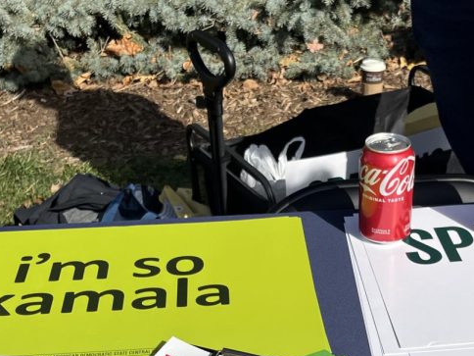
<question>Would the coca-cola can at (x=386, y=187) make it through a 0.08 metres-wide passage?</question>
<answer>yes</answer>
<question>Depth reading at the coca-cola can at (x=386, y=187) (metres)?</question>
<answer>1.26</answer>
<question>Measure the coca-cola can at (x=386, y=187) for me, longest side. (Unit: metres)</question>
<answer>0.11</answer>
